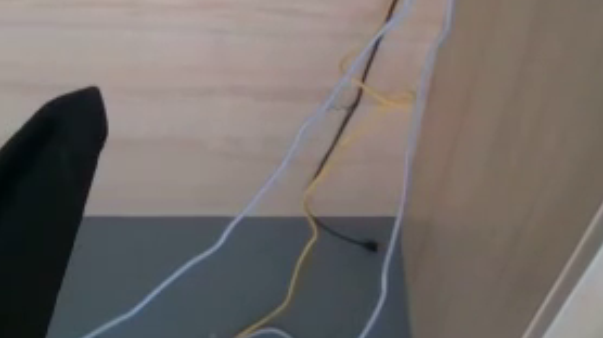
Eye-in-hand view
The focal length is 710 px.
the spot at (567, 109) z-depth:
0.537 m
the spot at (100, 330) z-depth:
1.150 m
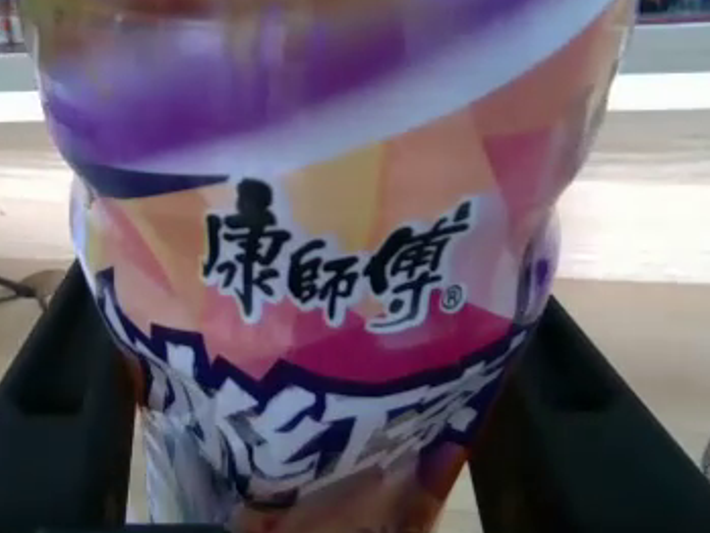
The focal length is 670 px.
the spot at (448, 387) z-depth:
0.082 m
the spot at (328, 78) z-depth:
0.056 m
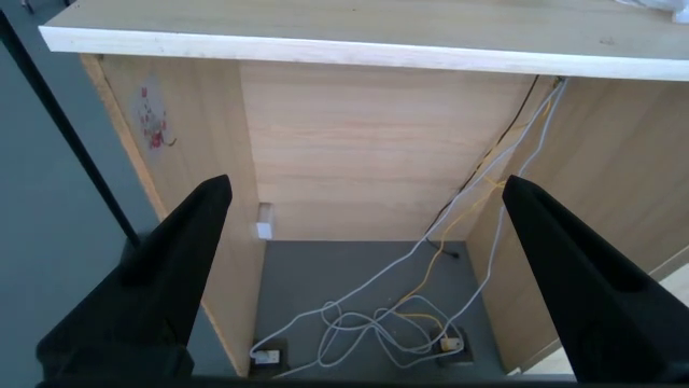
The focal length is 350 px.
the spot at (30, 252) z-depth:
1.199 m
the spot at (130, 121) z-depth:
0.336 m
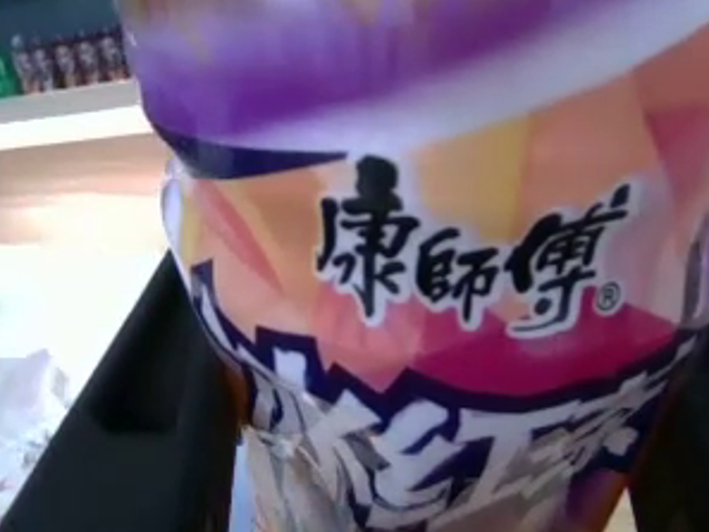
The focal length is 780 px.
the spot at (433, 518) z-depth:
0.087 m
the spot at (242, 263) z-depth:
0.074 m
